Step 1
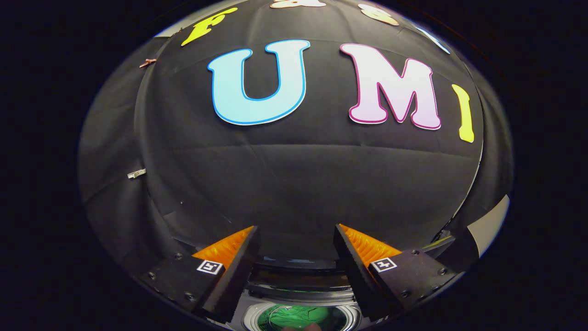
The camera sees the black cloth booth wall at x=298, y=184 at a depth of 44 cm.
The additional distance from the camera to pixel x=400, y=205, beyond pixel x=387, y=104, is 11 cm.
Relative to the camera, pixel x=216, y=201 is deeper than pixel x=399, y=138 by 15 cm.
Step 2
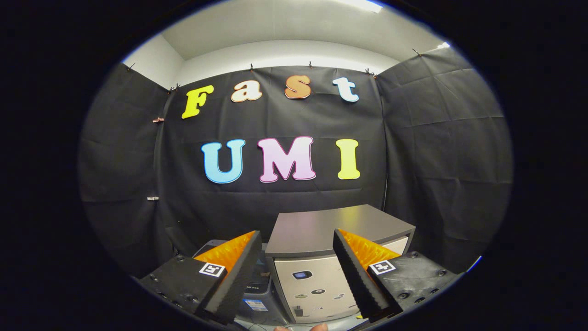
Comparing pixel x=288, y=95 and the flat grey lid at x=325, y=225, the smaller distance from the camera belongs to the flat grey lid at x=325, y=225.
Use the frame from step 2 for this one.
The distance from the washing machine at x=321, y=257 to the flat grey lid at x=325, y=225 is 14 cm.
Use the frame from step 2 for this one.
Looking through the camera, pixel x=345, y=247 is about 11 cm away.
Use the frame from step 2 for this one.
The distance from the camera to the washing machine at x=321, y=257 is 26 cm.
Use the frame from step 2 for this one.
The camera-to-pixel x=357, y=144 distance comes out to 95 cm.
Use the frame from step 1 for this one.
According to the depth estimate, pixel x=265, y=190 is 46 cm from the camera.
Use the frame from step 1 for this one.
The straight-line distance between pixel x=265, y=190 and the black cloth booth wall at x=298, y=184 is 11 cm.
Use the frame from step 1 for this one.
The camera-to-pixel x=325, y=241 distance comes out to 53 cm.
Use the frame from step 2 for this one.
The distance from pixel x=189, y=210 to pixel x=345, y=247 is 115 cm.
